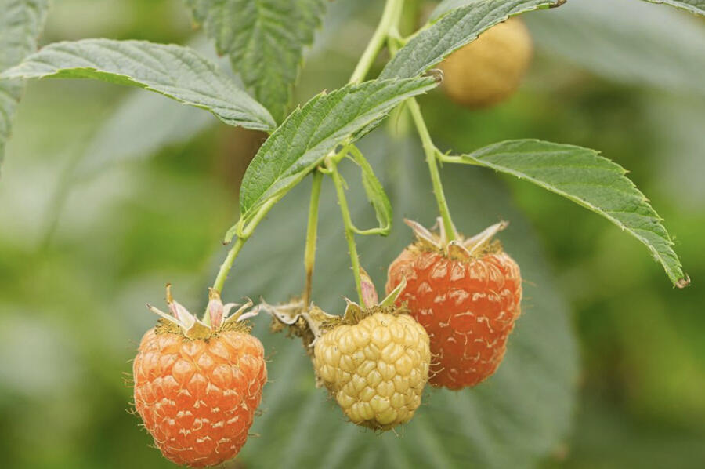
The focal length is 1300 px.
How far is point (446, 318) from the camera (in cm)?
19.7
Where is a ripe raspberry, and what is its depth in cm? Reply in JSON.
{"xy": [460, 302], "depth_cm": 19.6}
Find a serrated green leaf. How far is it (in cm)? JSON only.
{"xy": [583, 189], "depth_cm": 18.3}
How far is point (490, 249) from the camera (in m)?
0.207
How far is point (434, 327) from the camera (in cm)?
19.8
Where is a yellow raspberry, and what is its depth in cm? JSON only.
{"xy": [376, 369], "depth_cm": 18.6}
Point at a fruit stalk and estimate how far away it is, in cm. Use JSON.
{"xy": [346, 225], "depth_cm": 19.6}
